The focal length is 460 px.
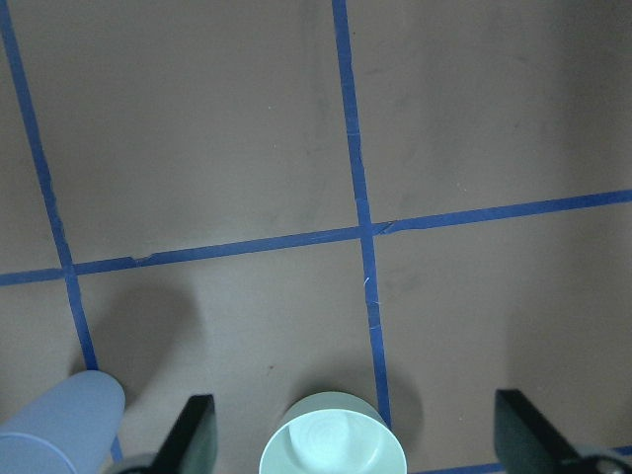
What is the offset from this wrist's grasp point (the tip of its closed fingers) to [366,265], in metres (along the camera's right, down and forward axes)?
(0.028, -0.035, 0.213)

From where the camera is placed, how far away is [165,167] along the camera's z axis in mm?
355

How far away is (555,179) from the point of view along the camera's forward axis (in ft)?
1.17

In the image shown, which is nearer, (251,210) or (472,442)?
(251,210)

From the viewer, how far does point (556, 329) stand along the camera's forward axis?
387 mm

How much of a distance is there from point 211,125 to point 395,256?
0.577 ft

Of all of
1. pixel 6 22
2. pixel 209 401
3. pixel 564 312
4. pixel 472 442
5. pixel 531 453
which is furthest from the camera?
pixel 472 442

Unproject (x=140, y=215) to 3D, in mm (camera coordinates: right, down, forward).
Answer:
(-141, -17, 365)

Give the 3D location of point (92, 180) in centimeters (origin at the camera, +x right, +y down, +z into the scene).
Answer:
(-17.6, -4.4, 35.8)

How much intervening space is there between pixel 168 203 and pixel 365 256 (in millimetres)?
162

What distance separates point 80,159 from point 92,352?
0.538ft

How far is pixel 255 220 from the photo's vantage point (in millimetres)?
365

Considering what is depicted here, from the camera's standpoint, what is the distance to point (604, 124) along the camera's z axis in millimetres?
347

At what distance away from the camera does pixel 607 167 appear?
0.35 m

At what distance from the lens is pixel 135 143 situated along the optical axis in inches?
13.84

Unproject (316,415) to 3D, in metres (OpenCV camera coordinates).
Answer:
(-0.001, 0.157, 0.405)

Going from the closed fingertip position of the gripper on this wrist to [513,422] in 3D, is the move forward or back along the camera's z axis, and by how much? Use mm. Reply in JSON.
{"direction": "back", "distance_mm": 30}

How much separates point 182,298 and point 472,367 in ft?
0.83

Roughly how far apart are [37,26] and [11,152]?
0.316ft

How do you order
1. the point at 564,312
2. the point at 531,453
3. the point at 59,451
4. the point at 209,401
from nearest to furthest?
the point at 531,453 → the point at 209,401 → the point at 59,451 → the point at 564,312

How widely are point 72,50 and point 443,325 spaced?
1.177ft

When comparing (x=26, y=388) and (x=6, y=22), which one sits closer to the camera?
(x=6, y=22)

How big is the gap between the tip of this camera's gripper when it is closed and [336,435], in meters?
0.28

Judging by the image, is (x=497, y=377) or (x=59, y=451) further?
(x=497, y=377)

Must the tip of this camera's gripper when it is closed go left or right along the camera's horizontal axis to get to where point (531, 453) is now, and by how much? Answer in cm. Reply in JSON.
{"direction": "right", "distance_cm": 4.4}

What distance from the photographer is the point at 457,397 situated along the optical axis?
40.2cm

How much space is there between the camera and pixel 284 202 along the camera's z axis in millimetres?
361
